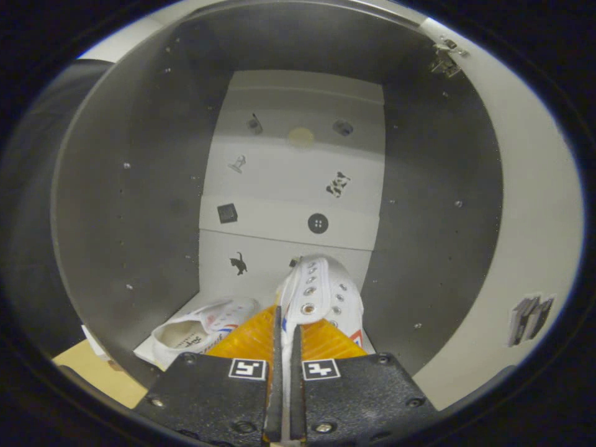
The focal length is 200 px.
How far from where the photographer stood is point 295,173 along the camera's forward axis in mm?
334

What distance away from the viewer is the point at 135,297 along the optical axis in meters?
0.17

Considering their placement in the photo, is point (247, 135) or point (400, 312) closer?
point (400, 312)

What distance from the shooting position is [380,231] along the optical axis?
331mm

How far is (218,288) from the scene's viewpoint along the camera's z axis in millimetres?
356

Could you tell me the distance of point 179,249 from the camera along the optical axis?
282mm

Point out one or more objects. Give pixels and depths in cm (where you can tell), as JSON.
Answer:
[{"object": "white back panel", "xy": [294, 180], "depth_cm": 33.5}, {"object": "hinge", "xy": [445, 60]}, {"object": "open white door", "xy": [536, 223]}, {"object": "white sneaker", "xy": [323, 292]}, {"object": "open shoe cabinet", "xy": [130, 205], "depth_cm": 16.7}]

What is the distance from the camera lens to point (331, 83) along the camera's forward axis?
31.5 cm

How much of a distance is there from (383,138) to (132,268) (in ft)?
1.54

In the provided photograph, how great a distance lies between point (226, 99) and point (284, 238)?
35.1 cm

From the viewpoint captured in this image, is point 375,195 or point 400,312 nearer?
point 400,312

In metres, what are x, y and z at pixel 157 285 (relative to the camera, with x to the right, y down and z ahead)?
(-0.202, 0.104, 0.223)

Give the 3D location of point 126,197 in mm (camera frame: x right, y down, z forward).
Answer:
(-191, -35, 159)

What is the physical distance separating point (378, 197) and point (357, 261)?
0.444 ft

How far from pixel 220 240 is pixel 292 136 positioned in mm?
254

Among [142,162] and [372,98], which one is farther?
[372,98]

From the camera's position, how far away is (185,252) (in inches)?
11.88

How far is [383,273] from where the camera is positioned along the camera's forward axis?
301mm
